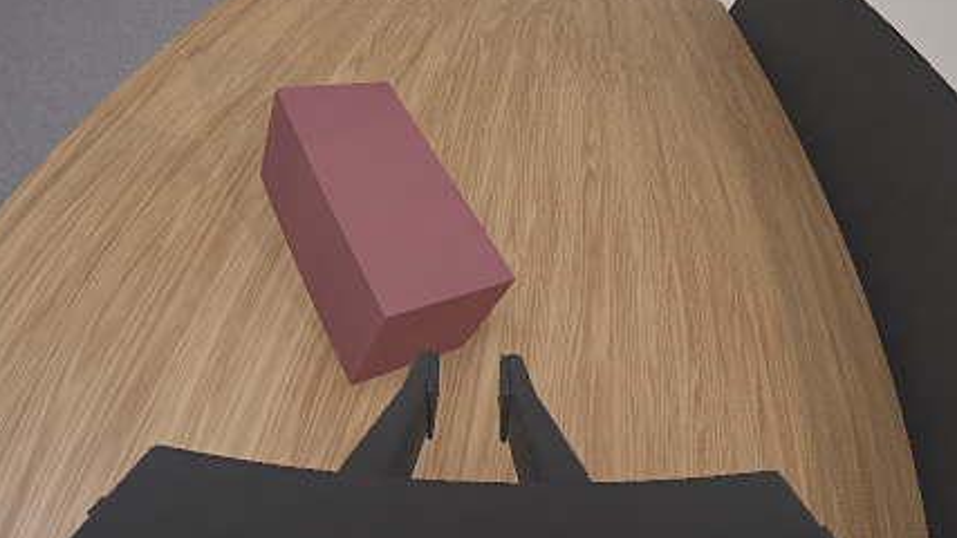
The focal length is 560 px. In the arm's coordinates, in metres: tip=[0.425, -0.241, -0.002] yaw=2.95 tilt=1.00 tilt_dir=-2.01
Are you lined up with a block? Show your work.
Block: at (377, 227)
Going straight down, the gripper lands at: (383, 470)
Gap right in the image ≈ -0.028 m
Gap up in the image ≈ 0.074 m
Image right, in the arm's axes = (cos(yaw), sin(yaw)) = (cos(2.95), sin(2.95)) = (-0.982, 0.190)
Image up, in the arm's axes = (-sin(yaw), cos(yaw)) = (-0.190, -0.982)
Move = gap right × image right + gap up × image up = -0.028 × (-0.982, 0.190) + 0.074 × (-0.190, -0.982) = (0.013, -0.078) m
New position = tip + move = (0.425, -0.241) + (0.013, -0.078) = (0.438, -0.319) m
Distance to move = √(0.013² + (-0.078)²) = 0.079 m
Lined up (within 0.02 m)? 0.079 ≥ 0.02, so no
